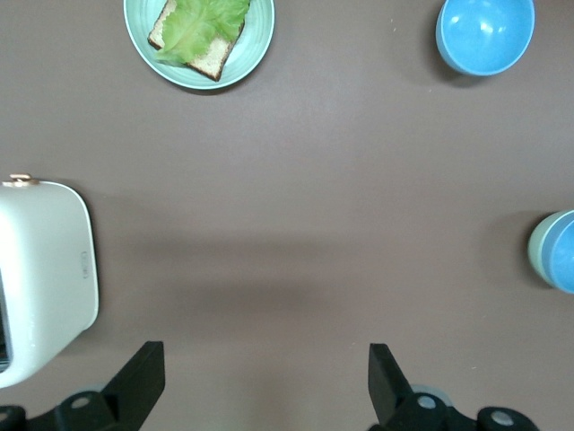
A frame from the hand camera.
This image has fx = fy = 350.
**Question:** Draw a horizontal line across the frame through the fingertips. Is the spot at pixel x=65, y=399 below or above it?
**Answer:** below

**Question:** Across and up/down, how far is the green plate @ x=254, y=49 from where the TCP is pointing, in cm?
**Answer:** 4.1 centimetres to the left, 27.2 centimetres up

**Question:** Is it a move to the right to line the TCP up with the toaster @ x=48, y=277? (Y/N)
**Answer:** N

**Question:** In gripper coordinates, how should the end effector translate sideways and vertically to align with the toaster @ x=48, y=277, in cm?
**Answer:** 27.6 centimetres to the left, 2.9 centimetres down

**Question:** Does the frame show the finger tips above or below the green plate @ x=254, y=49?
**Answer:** below

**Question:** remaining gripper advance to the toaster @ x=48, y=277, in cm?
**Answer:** 24.3 centimetres

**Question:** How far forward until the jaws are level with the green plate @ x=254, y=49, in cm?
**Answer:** 35.0 centimetres

